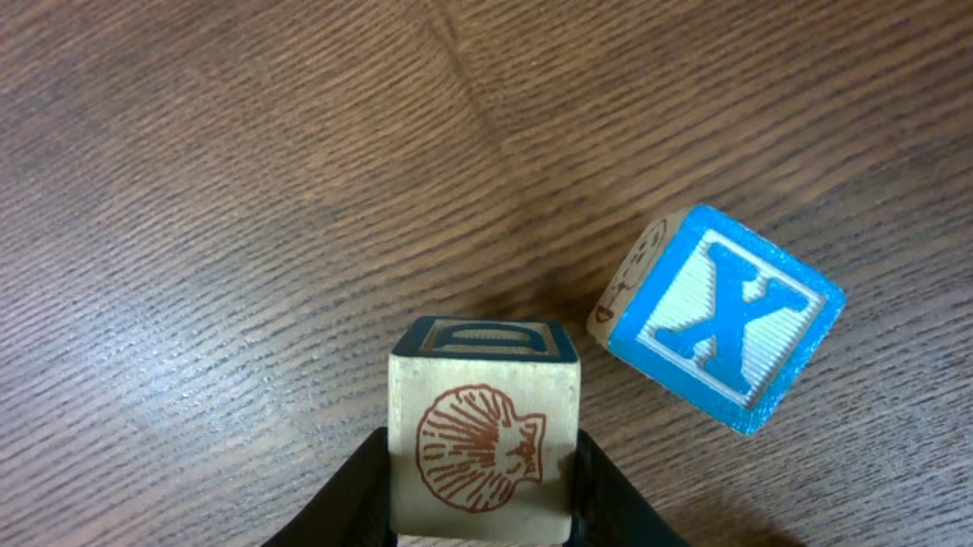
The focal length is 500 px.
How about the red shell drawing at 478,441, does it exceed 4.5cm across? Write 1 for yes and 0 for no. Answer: 0
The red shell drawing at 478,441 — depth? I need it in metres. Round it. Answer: Maybe 0.08m.
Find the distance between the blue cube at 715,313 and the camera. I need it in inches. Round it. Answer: Roughly 3in.
